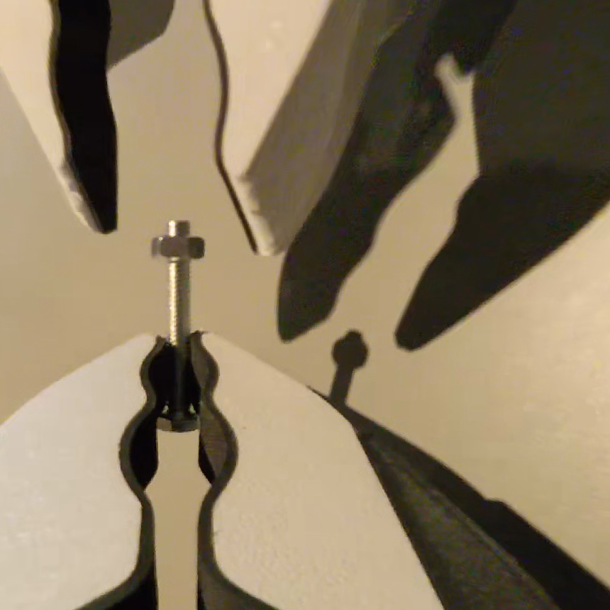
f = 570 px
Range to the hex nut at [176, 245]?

11.6 cm

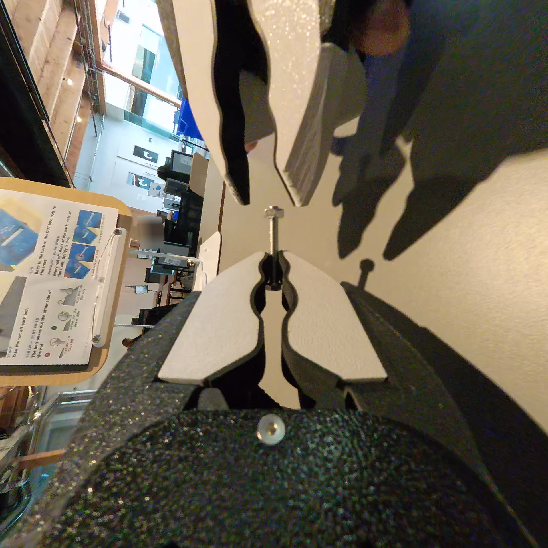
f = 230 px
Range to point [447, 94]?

12.2 cm

